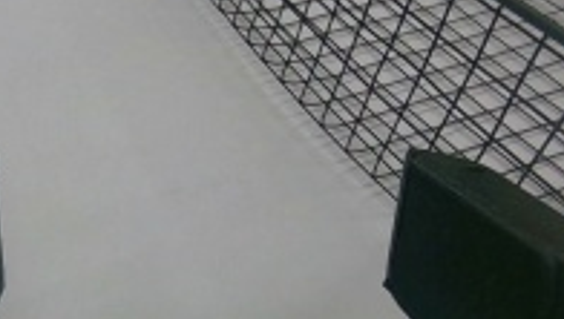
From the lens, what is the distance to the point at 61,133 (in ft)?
0.715

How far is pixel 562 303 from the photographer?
0.261ft

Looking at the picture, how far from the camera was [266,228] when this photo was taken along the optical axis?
0.200m

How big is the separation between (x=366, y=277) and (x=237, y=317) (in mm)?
42

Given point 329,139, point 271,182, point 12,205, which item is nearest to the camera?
point 12,205

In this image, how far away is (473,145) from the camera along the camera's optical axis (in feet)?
0.802

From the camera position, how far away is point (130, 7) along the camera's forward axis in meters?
0.286

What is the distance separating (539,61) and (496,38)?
0.020 m

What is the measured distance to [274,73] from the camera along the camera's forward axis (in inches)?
10.11

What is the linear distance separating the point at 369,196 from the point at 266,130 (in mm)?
45

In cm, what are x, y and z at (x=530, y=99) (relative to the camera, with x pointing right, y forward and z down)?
(9.3, 26.7, -2.2)

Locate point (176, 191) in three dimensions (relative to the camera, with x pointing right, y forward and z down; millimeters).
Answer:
(-35, 205, 11)

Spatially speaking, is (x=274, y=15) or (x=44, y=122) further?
(x=274, y=15)

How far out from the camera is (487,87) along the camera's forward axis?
0.894 ft

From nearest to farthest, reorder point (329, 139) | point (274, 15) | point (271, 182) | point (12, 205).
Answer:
point (12, 205) → point (271, 182) → point (329, 139) → point (274, 15)

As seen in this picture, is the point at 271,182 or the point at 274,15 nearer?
the point at 271,182

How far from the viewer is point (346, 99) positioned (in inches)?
10.04

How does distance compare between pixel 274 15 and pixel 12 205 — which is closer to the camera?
pixel 12 205

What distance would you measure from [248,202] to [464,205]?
12.0 cm

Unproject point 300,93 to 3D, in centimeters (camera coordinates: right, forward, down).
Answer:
(0.6, 25.5, -2.6)

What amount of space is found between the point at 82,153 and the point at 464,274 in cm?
15.3

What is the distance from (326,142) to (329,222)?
0.129 ft

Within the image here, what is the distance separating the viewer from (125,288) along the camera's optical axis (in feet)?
0.571
